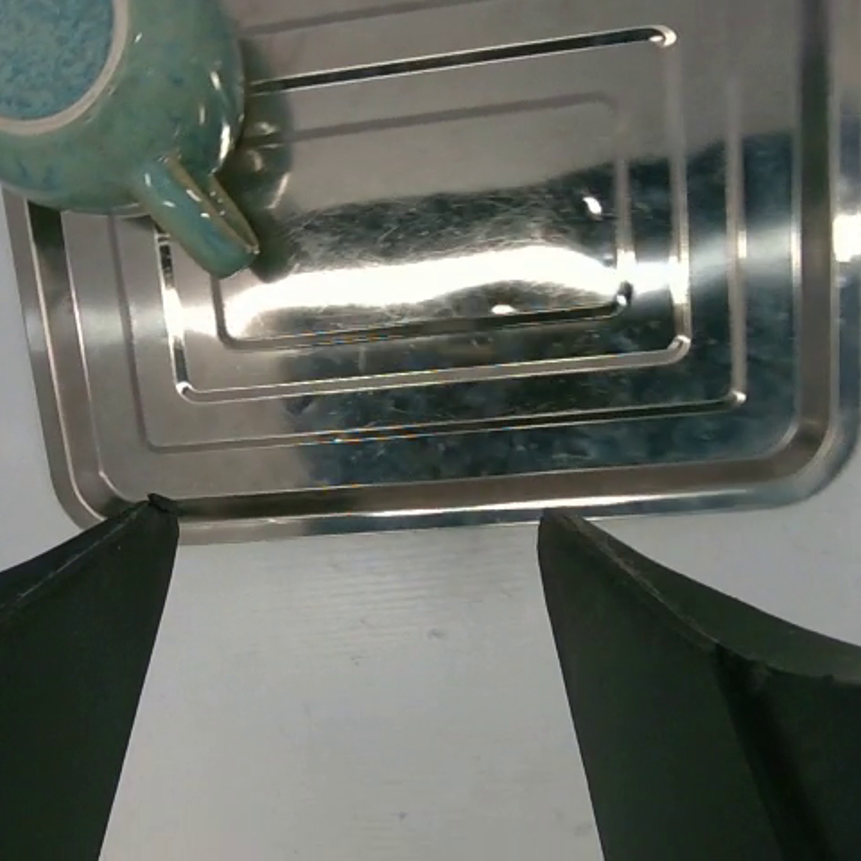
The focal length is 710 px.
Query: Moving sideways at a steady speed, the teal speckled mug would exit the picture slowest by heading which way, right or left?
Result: right
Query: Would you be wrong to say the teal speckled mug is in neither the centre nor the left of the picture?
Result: yes
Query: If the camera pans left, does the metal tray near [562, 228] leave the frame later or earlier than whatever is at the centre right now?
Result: earlier
